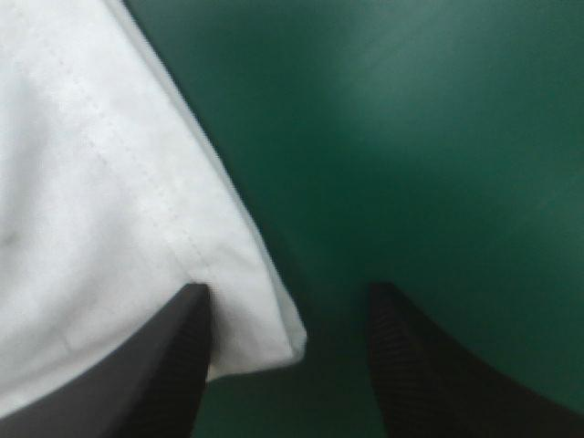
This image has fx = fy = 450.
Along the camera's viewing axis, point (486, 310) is thirteen centimetres out.
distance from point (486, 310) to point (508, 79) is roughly six centimetres
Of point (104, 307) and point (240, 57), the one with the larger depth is point (104, 307).
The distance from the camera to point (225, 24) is ten centimetres.
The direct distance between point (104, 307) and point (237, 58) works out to eight centimetres.
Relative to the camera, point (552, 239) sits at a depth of twelve centimetres.
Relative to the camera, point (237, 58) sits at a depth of ten centimetres.
